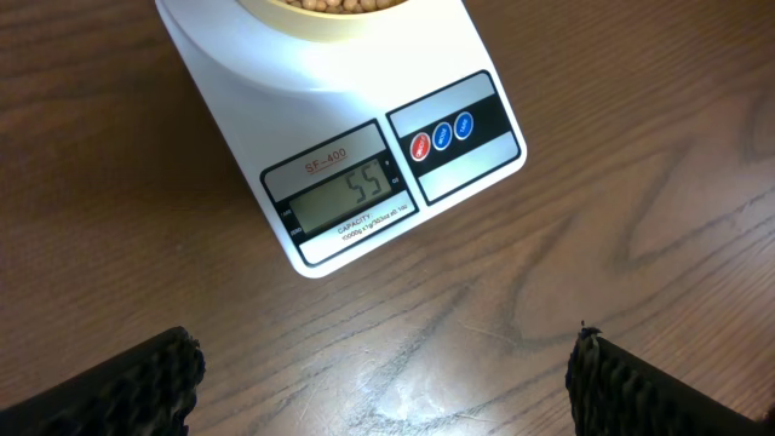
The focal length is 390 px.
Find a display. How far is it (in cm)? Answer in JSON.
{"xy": [345, 194], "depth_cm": 20.6}
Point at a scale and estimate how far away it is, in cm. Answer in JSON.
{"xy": [367, 121], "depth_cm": 20.8}
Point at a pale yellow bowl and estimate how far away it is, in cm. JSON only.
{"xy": [316, 26], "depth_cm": 15.4}
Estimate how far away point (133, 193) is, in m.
0.201
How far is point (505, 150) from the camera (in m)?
0.230
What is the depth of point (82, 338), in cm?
19.2
